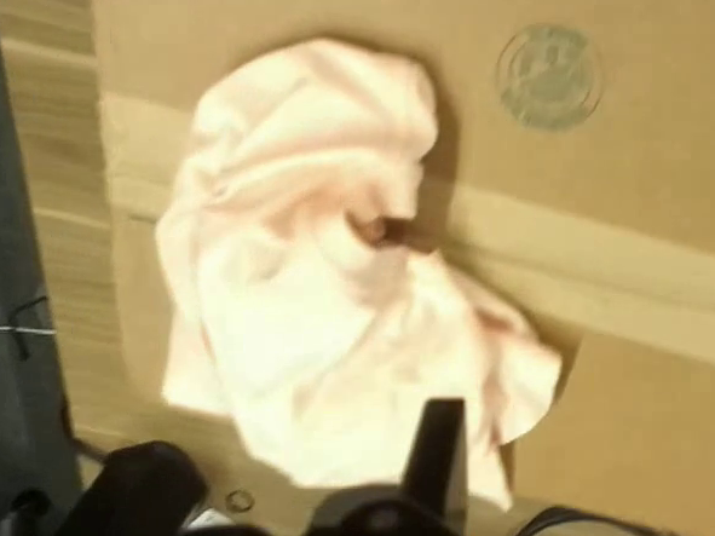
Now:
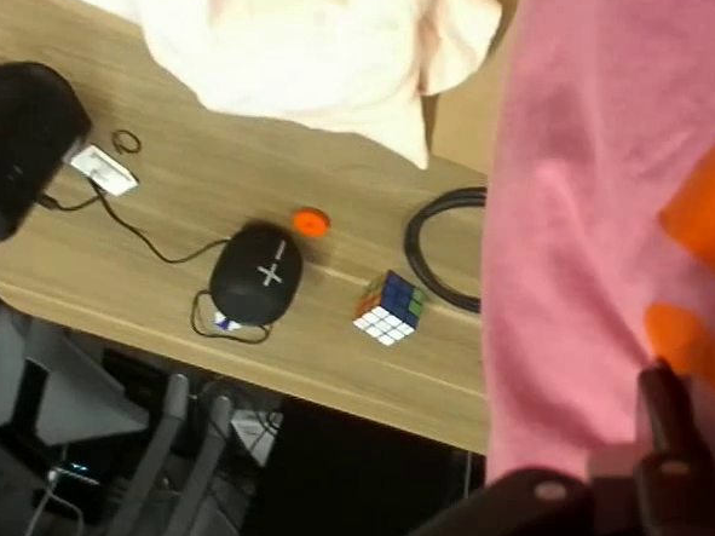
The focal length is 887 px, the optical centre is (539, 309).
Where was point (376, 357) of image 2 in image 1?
out of view
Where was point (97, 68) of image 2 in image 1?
[213, 438]
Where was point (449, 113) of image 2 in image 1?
[526, 457]
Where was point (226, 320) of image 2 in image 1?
out of view
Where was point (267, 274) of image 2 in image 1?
out of view
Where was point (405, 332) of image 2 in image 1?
out of view
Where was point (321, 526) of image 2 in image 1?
out of view
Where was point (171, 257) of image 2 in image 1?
out of view
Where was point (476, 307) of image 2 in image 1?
out of view
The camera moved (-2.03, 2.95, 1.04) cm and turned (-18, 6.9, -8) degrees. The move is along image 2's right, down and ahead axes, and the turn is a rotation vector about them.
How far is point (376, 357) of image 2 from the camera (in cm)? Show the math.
Match in image 1: out of view, so can't triangulate
Depth by eye ≈ 126.0 cm
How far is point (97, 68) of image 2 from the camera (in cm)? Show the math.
Match in image 1: (213, 438)
Lens distortion: small
Without the rotation = (213, 438) rotated by (18, -6.9, 8) degrees = (84, 99)
Parallax in y = 99 - 68 = 31 px
Pixels from centre = 99 - 309 = -210 px
Depth = (focal length * move down - pixels from centre * move ahead) / parallax = (887 * 2.95 - (-210) * 1.04) / 31 = (2616.65 - (-218.4)) / 31 = 2835.05 / 31 = 91.5 cm
